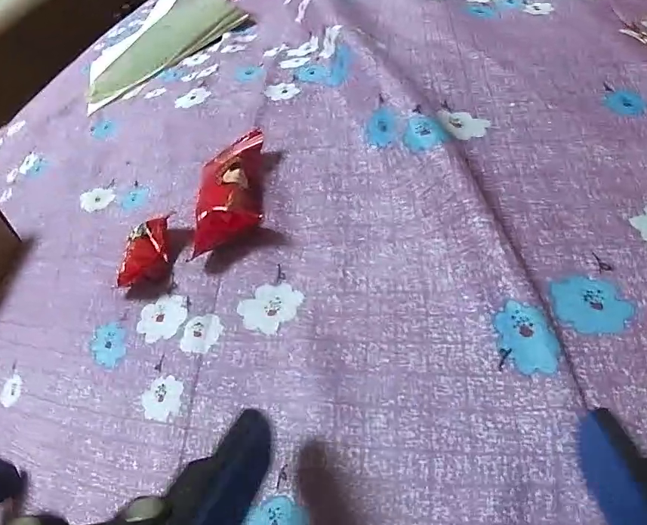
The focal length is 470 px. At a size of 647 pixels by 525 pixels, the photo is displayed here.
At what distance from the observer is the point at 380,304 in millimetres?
153

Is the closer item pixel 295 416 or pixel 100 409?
pixel 295 416

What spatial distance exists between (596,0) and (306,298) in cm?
30.1

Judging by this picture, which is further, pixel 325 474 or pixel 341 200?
pixel 341 200

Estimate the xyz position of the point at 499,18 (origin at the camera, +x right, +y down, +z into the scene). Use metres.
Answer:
(0.109, -0.167, 0.264)

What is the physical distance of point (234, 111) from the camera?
0.26 metres

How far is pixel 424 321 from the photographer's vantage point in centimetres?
14.3

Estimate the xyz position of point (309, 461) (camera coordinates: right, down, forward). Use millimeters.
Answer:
(-6, 57, 127)

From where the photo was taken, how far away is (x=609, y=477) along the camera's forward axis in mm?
77

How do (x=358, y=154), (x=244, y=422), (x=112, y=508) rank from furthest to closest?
(x=358, y=154) > (x=112, y=508) > (x=244, y=422)

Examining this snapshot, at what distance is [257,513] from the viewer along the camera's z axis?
4.78 inches

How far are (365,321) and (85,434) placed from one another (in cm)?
12.0

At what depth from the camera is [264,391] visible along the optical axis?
14.6 cm

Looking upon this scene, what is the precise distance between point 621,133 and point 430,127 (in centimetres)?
8.9

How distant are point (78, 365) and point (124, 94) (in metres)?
0.27

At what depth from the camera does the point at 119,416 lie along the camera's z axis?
0.16 meters

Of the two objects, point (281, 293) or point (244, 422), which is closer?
point (244, 422)

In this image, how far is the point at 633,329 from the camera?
11.8 centimetres

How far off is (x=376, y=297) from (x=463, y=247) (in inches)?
1.34

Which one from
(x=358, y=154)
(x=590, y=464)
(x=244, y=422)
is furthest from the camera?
(x=358, y=154)

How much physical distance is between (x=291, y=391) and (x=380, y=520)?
0.05m

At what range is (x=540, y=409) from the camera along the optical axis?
11.3cm

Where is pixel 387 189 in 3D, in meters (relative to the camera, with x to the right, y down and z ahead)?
(0.026, -0.030, 0.187)
